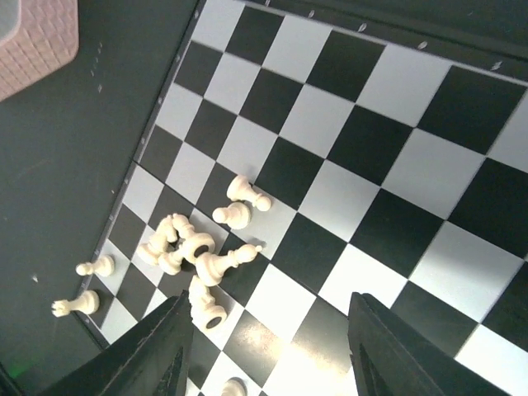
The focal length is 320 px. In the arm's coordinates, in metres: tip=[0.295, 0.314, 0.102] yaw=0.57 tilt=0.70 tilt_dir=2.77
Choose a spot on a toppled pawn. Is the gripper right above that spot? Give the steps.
Toppled pawn: at (211, 266)
Going straight down, the gripper lands at: (336, 277)
Error right in the image ≈ -0.067 m
Error up in the image ≈ 0.004 m
Image right, in the arm's axes = (cos(yaw), sin(yaw)) = (cos(0.57), sin(0.57)) = (0.842, 0.540)
Image up, in the arm's axes = (-sin(yaw), cos(yaw)) = (-0.540, 0.842)
Move = error right × image right + error up × image up = -0.067 × (0.842, 0.540) + 0.004 × (-0.540, 0.842) = (-0.059, -0.033) m
New position = tip + move = (0.295, 0.314) + (-0.059, -0.033) = (0.236, 0.281) m
Length of the move = √((-0.059)² + (-0.033)²) = 0.068 m
Lined up (within 0.02 m)? 0.068 ≥ 0.02, so no
